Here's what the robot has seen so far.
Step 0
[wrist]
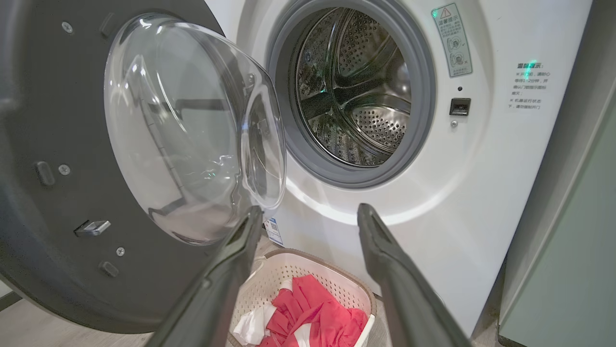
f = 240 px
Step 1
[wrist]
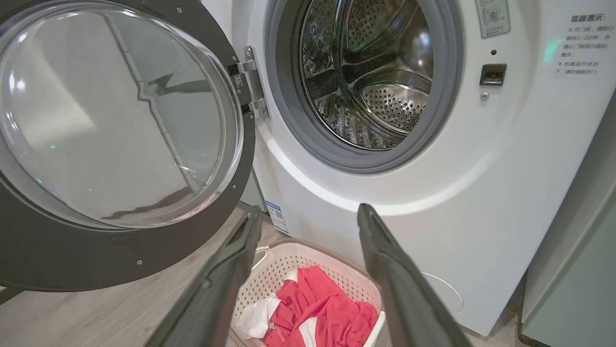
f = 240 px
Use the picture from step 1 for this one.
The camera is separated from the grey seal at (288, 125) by 49.8 cm.
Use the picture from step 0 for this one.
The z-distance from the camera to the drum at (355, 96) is 75.7 cm.
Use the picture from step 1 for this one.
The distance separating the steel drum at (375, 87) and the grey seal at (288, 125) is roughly 36.6 cm.
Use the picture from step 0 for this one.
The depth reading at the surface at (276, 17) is 40.0 cm.
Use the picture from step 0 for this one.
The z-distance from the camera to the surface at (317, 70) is 70.4 cm.
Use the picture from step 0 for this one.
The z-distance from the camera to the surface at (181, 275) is 23.5 cm.
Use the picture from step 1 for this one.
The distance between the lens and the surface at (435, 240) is 38.3 cm.
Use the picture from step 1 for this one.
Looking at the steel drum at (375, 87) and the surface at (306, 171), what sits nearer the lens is the surface at (306, 171).
